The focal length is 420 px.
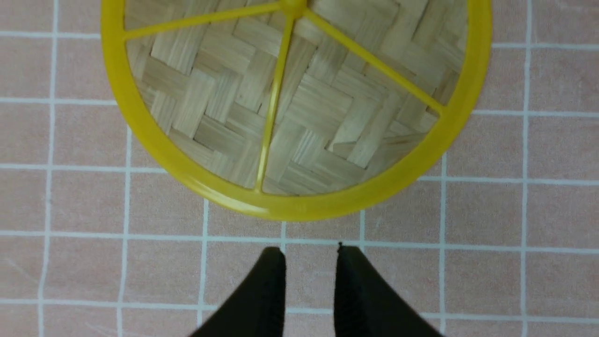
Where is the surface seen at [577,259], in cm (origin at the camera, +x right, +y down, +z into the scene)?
(16.4, 5.1, 25.3)

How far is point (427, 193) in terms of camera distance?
0.25 m

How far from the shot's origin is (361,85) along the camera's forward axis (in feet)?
0.77

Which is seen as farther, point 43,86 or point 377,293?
point 43,86

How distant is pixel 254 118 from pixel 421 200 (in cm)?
11.0

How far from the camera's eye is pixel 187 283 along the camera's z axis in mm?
250

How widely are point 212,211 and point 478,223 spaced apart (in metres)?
0.16

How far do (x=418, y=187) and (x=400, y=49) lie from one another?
0.265ft

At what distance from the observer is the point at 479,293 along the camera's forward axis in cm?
25.2

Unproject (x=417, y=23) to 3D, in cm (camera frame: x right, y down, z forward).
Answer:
(6.4, -8.4, 23.7)

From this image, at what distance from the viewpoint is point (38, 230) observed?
0.821ft

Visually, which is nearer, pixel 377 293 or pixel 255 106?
pixel 377 293

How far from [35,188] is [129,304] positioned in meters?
0.09

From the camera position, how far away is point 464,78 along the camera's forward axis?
238 mm

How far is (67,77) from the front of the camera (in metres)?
0.25

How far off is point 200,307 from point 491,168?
0.19 meters

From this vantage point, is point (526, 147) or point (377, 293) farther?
point (526, 147)

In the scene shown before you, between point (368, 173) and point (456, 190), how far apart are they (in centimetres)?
5.7

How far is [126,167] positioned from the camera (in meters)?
0.25

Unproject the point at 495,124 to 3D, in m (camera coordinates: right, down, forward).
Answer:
(0.115, -0.029, 0.253)

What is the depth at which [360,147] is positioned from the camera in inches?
9.41
